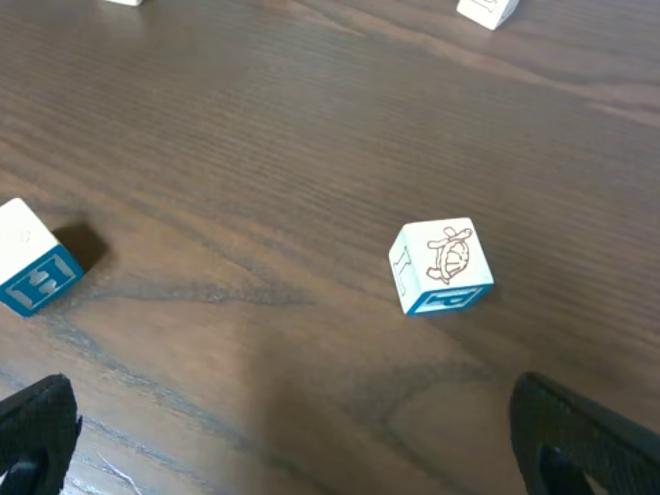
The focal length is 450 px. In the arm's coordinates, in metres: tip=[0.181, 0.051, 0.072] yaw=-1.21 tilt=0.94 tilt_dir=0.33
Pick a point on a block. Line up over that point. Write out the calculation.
Block: pixel (25, 268)
Going straight down, the gripper lands at: (276, 447)
Gap right in the image ~ -0.097 m
Gap up in the image ~ 0.058 m
Image right, in the arm's axes = (cos(yaw), sin(yaw)) = (cos(-1.21), sin(-1.21)) = (0.353, -0.936)
Image up, in the arm's axes = (-sin(yaw), cos(yaw)) = (0.936, 0.353)
Move = gap right * image right + gap up * image up = -0.097 * (0.353, -0.936) + 0.058 * (0.936, 0.353) = (0.020, 0.111) m
Target = tip + move = (0.181, 0.051) + (0.020, 0.111) = (0.201, 0.162) m
Length of the move = sqrt(0.020**2 + 0.111**2) = 0.113 m
Lined up before moving (within 0.02 m)? 0.113 >= 0.02, so no
